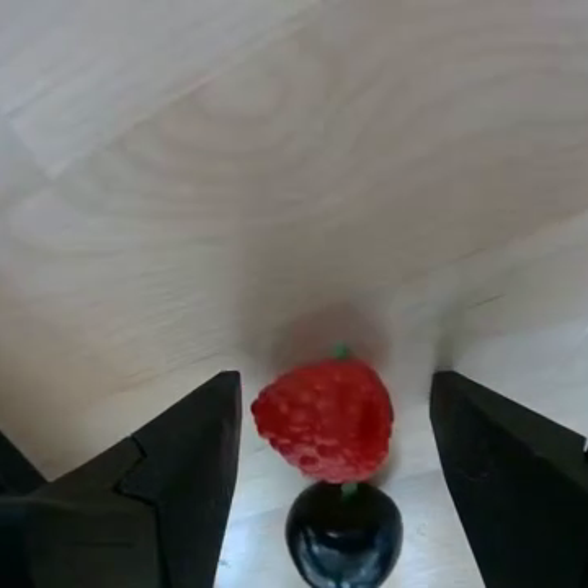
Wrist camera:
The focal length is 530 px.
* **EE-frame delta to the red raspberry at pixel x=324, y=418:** Left 0 centimetres, down 0 centimetres and back 1 centimetre.
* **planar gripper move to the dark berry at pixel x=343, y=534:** Right 0 centimetres and down 3 centimetres.
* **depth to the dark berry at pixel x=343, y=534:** 11 centimetres.
